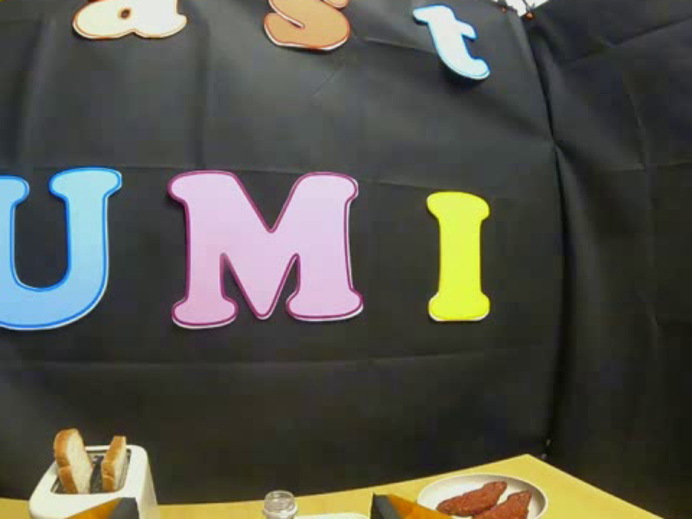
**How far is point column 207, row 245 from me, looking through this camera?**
74.5cm.

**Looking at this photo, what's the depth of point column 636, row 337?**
95.0cm.

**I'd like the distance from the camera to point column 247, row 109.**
81.3cm.

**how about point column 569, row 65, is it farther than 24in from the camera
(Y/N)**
Y.

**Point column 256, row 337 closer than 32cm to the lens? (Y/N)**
N.

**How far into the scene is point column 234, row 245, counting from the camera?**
76.4cm.

